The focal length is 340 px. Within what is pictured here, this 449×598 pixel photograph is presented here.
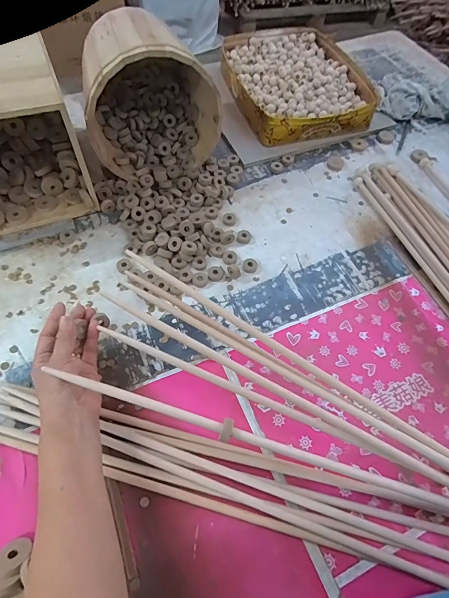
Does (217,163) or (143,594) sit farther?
(217,163)

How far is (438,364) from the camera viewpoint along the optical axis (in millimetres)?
503

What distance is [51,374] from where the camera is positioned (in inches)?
14.39

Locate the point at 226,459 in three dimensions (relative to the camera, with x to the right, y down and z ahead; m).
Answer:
(0.002, 0.202, 0.424)

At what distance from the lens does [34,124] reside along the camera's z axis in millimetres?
601

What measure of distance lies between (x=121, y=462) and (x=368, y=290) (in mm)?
454

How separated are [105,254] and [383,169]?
0.55 meters

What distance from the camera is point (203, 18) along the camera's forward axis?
1853 mm

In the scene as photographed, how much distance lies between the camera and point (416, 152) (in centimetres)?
73.2

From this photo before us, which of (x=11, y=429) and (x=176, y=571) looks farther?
(x=11, y=429)

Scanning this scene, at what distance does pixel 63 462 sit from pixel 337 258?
504 millimetres

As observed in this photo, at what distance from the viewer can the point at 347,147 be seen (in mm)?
744

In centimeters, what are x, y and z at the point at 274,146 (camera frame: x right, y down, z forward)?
(10.7, -32.7, 71.9)

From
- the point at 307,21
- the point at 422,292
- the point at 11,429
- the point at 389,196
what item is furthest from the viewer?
the point at 307,21

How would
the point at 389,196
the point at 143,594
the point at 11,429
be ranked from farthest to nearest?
the point at 389,196
the point at 11,429
the point at 143,594

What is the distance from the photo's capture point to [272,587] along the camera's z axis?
362 millimetres

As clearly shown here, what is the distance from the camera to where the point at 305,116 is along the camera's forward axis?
70.2 cm

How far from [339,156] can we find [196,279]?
17.45 inches

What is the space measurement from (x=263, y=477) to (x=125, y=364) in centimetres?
23.8

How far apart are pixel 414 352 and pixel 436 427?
0.11 metres

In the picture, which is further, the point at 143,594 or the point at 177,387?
the point at 177,387

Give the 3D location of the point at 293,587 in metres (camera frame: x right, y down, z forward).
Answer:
(0.074, 0.311, 0.361)

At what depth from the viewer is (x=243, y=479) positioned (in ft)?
1.35
